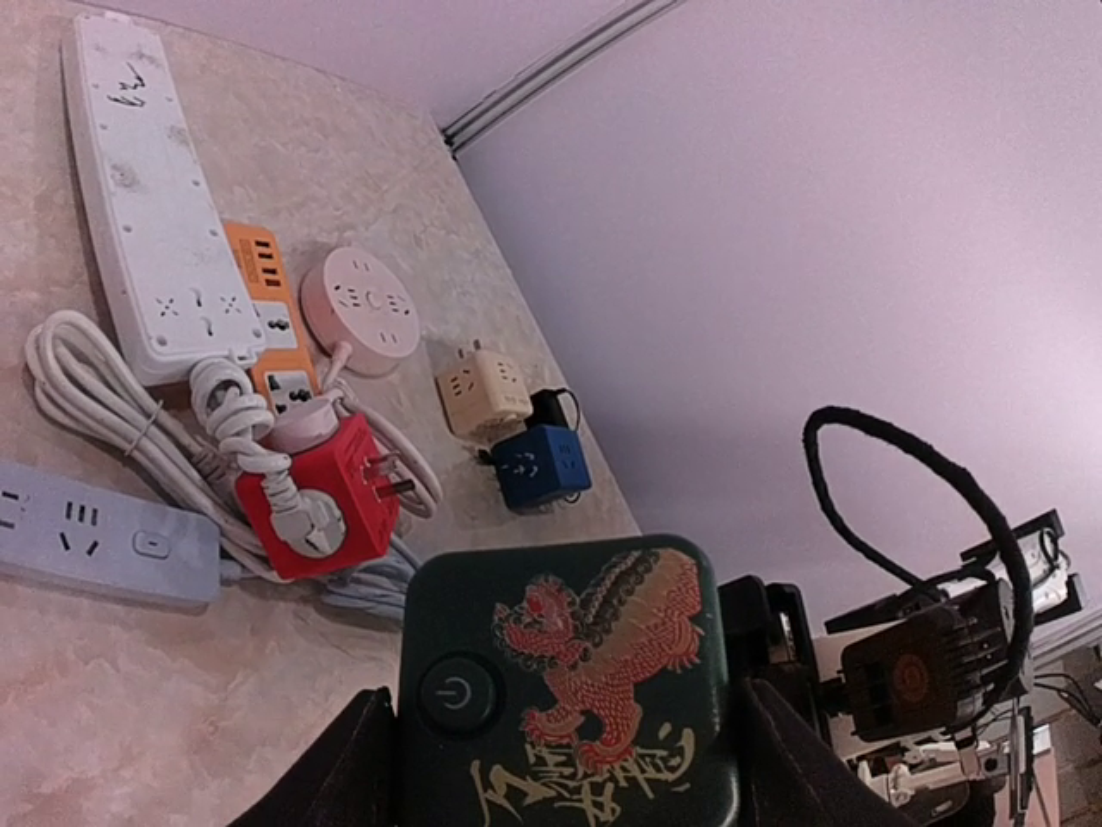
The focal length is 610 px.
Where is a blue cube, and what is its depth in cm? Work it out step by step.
Pixel: (541, 466)
Endpoints: (497, 478), (583, 451)
Apparent span = sqrt((583 - 497)^2 + (478 - 451)^2) = 90 px
Real span: about 8.1 cm
Depth = focal length * real span / apparent span = 610 * 8.1 / 90 = 54.9 cm
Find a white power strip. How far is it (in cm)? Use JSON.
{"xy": [178, 297], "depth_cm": 26.8}
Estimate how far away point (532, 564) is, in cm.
10.1
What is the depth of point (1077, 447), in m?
0.561
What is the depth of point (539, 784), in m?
0.084
